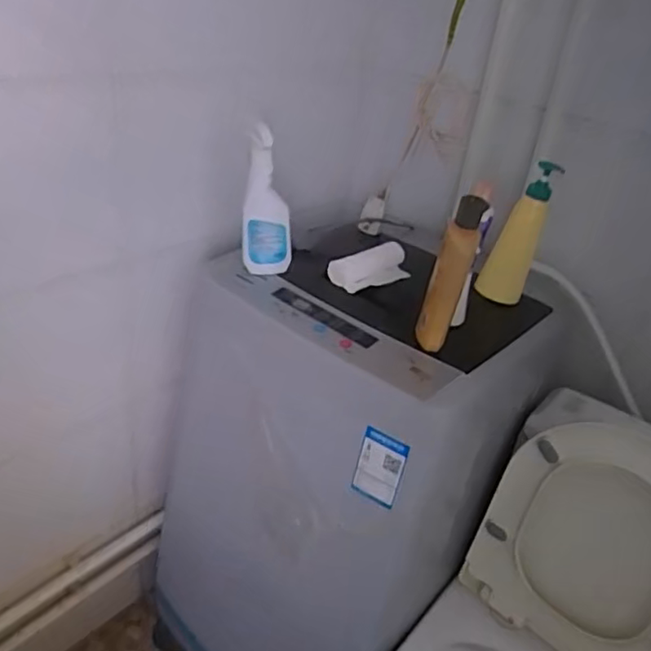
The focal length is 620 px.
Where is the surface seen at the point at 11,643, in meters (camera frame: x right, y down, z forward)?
(-0.614, 0.620, 1.215)

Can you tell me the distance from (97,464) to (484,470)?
2.555ft

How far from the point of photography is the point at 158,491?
1.388 m

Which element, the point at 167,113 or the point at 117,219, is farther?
the point at 117,219

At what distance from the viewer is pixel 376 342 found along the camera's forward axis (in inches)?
35.33

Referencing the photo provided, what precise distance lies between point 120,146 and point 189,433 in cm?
64.9

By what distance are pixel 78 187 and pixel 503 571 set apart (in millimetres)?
978

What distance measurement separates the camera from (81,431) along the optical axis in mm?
1263

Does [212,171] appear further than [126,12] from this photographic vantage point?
Yes

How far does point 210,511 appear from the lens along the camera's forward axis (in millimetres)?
1375

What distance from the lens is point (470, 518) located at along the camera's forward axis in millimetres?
1124

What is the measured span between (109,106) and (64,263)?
1.074 ft

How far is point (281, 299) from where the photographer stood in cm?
97.0

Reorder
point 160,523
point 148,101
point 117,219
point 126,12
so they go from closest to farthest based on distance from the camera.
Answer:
1. point 126,12
2. point 148,101
3. point 117,219
4. point 160,523

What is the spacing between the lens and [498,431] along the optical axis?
1.038 m

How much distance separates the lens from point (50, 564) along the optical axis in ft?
4.085

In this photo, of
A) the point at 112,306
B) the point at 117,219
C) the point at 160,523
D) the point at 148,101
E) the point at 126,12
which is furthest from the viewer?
the point at 160,523

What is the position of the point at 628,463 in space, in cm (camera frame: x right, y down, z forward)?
(44.4, 20.3, 91.2)

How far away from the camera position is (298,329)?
0.930 meters

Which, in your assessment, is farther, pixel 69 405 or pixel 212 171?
pixel 69 405

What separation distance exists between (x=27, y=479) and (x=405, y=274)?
2.754ft

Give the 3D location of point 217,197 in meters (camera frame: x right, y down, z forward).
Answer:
(-0.176, -0.208, 1.012)

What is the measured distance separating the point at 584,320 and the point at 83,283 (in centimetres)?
90.8
